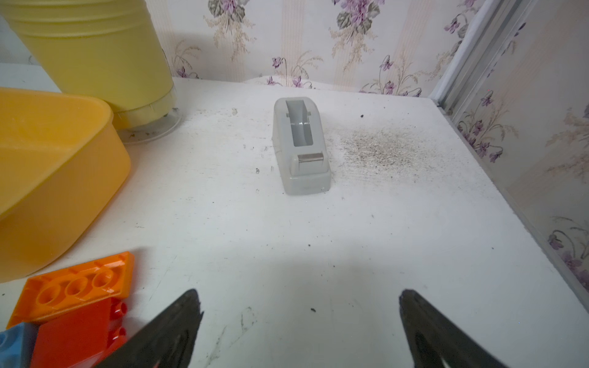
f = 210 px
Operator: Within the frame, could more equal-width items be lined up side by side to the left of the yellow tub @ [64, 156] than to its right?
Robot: no
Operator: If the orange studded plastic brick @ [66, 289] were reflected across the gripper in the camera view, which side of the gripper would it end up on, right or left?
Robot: right
